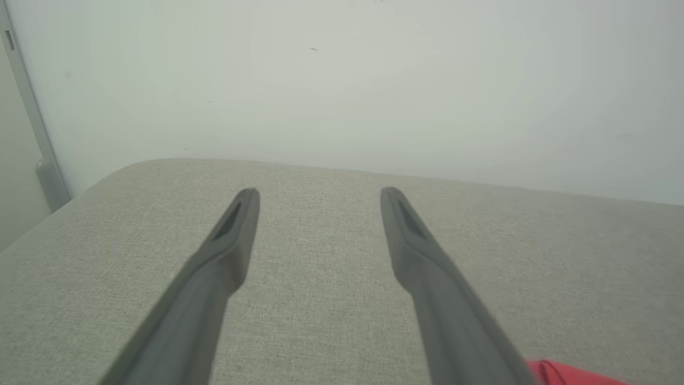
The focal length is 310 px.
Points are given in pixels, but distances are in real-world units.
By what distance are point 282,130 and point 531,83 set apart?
491 mm

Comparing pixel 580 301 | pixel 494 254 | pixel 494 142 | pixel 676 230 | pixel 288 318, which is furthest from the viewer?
pixel 494 142

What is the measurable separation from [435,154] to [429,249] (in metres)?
0.608

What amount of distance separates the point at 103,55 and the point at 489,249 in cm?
76.3

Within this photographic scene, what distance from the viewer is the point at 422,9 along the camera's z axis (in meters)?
0.519

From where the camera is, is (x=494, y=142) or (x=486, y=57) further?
(x=494, y=142)

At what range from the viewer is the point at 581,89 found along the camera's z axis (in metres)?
0.574

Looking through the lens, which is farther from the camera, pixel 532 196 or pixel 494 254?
pixel 532 196

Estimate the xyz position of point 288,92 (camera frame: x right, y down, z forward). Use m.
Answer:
(-0.107, -0.200, 0.604)

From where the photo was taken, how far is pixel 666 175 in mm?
653

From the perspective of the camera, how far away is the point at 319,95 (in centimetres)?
60.4

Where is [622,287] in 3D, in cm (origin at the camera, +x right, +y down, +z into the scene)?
(27.8, 9.4, 31.1)

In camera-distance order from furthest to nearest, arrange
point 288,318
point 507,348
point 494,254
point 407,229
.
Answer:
point 494,254 > point 288,318 > point 407,229 > point 507,348

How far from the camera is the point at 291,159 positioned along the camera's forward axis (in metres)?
0.678

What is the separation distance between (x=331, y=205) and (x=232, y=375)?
0.716ft

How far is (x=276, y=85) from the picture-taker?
59.7 centimetres

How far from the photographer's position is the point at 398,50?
21.85 inches

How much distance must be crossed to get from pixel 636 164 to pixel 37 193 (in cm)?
133.4

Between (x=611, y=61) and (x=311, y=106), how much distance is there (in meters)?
0.560

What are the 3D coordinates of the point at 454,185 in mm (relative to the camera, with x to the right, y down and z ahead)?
(170, -11, 477)

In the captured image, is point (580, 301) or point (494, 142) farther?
point (494, 142)

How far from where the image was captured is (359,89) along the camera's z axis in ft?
1.946

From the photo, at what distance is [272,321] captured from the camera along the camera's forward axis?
246mm
